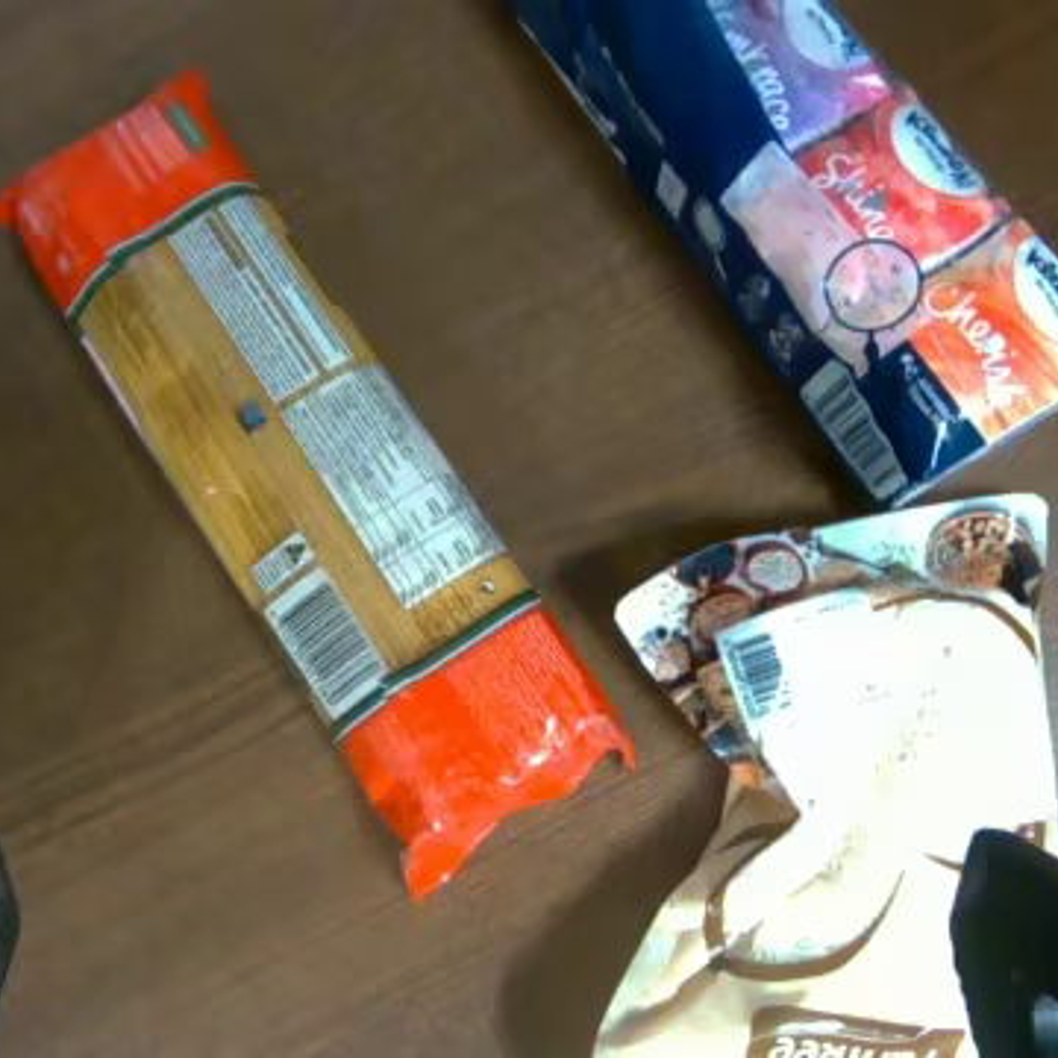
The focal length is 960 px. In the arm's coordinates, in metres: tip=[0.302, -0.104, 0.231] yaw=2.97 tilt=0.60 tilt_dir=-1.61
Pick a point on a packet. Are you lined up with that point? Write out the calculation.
Packet: at (456, 700)
Where the gripper would land if lowered straight down: (548, 745)
Offset right in the picture ≈ -0.029 m
Offset up in the picture ≈ 0.013 m
Picture right, in the arm's axes = (cos(yaw), sin(yaw)) = (cos(2.97), sin(2.97)) = (-0.985, 0.171)
Picture up, in the arm's axes = (-sin(yaw), cos(yaw)) = (-0.171, -0.985)
Move = offset right × picture right + offset up × picture up = -0.029 × (-0.985, 0.171) + 0.013 × (-0.171, -0.985) = (0.026, -0.018) m
Goal = tip + move = (0.302, -0.104) + (0.026, -0.018) = (0.328, -0.122) m
Distance to move = √(0.026² + (-0.018)²) = 0.032 m
Lined up (within 0.02 m)? 0.032 ≥ 0.02, so no
